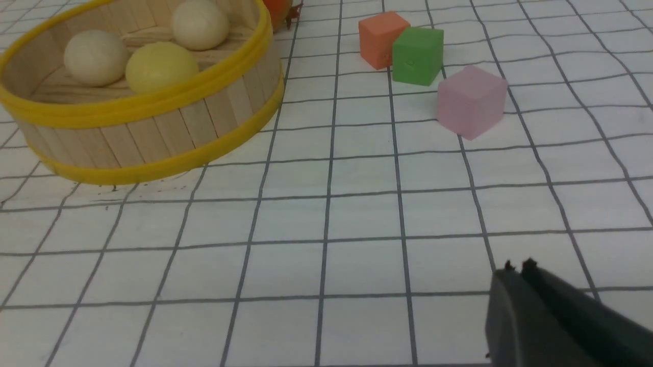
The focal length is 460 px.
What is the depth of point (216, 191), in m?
0.334
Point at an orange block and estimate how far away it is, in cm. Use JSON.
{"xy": [381, 28], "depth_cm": 40.9}
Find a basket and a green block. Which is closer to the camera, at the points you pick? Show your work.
Basket: pixel (112, 136), depth ~ 31.5 cm
Green block: pixel (418, 46), depth ~ 37.7 cm
Depths: 31.5 < 37.7
Answer: basket
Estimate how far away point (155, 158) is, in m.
0.332
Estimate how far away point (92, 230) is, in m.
0.329
